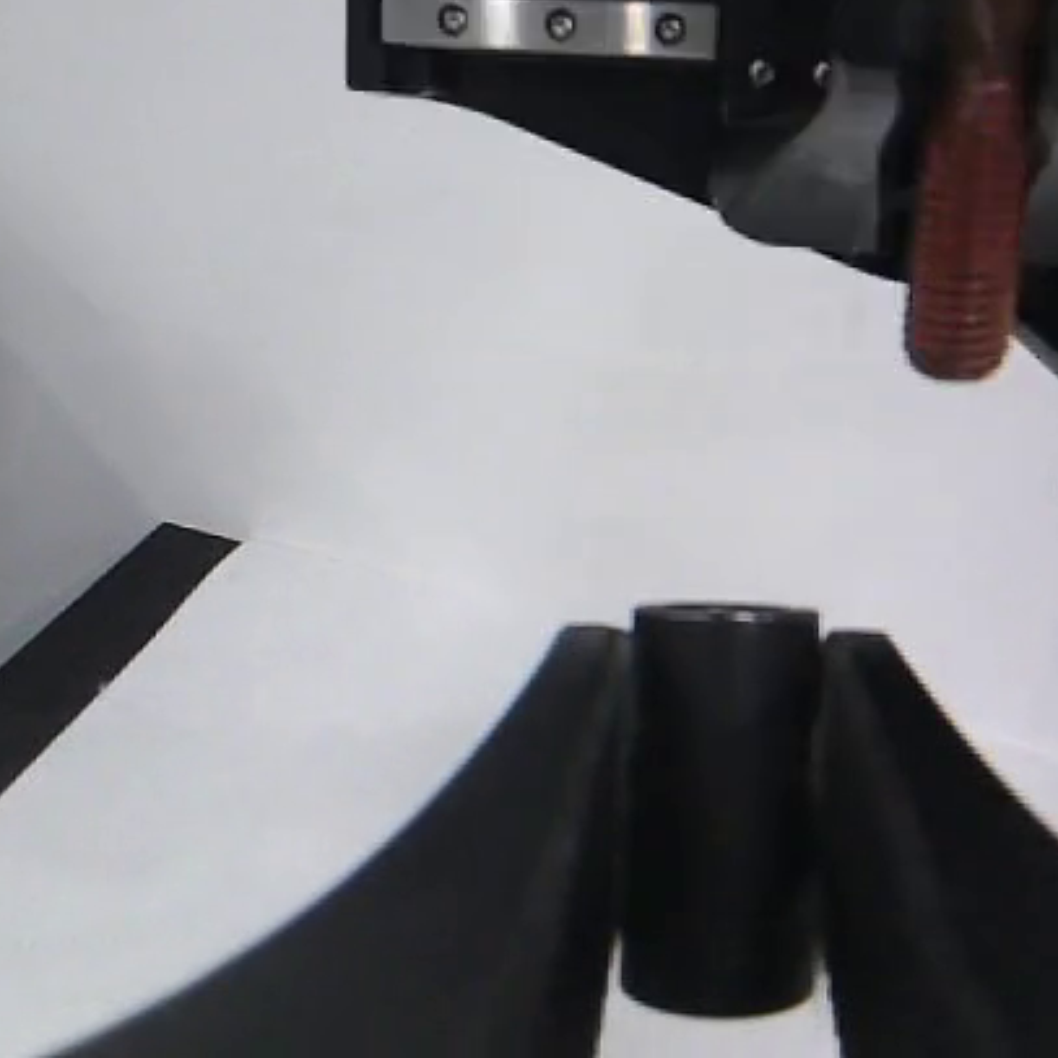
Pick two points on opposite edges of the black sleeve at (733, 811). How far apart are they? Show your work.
Actual size ≈ 1.5 cm
Edges: (631, 810), (813, 812)
Size in pixels = √((813 - 631)² + (812 - 810)²) = 182 px
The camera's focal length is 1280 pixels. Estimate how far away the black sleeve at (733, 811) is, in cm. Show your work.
Distance = focal length · actual size / size in pixels = 1280 · 1.5 / 182 = 10.5 cm
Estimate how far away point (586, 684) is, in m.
0.101
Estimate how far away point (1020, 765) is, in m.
0.769
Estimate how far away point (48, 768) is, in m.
0.596
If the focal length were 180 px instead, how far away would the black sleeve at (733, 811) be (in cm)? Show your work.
Distance = focal length · actual size / size in pixels = 180 · 1.5 / 182 = 1.5 cm
